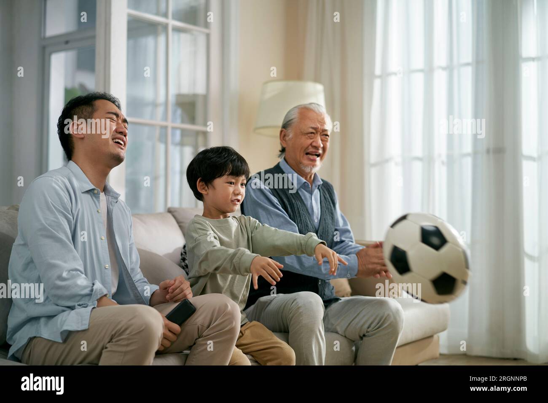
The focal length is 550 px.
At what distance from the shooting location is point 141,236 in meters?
2.14

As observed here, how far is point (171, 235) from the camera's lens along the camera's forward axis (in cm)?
228

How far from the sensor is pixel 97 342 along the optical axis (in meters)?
1.32

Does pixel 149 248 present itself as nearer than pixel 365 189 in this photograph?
Yes

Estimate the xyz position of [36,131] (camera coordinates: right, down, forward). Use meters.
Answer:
(-2.02, -0.60, 4.66)

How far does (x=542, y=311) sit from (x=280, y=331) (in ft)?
6.28

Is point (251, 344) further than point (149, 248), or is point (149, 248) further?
point (149, 248)

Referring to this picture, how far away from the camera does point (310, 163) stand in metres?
2.19

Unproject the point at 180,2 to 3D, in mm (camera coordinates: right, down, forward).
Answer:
(-579, -1232, 3396)

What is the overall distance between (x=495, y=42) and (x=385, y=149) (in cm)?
92

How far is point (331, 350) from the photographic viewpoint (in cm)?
191

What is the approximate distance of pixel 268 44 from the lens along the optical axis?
3.94 meters

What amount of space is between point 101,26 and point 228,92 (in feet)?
3.08

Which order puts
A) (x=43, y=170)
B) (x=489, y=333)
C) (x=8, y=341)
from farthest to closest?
1. (x=43, y=170)
2. (x=489, y=333)
3. (x=8, y=341)

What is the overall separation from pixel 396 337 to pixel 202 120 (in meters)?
2.07

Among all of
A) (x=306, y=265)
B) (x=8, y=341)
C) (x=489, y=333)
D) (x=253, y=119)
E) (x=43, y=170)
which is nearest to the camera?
(x=8, y=341)

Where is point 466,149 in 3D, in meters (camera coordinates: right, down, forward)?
(1.18, -0.32, 3.36)

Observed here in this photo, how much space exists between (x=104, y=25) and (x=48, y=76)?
81.2 inches

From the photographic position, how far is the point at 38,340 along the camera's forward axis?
1372mm

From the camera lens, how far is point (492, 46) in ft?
10.7

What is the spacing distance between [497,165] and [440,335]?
1092 millimetres

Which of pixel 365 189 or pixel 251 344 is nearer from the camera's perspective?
pixel 251 344

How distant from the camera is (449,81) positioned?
11.1 feet
